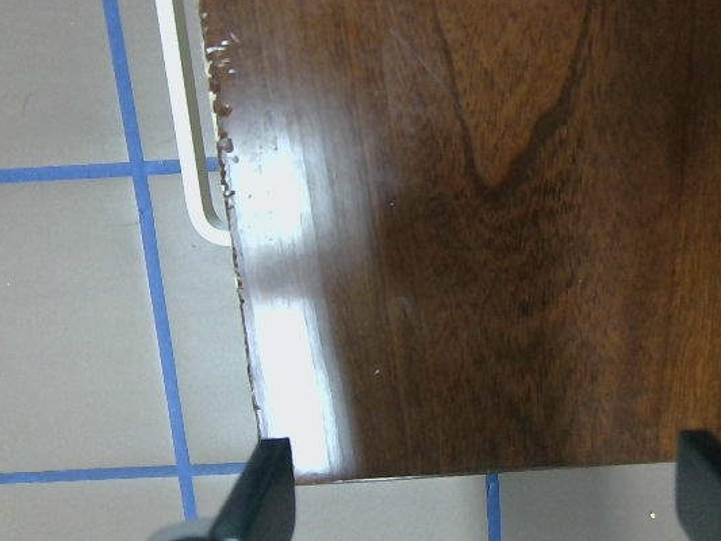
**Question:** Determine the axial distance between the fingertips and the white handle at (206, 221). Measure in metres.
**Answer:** 0.133

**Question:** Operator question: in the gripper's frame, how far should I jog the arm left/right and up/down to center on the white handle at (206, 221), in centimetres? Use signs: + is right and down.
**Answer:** -11.7, -4.3

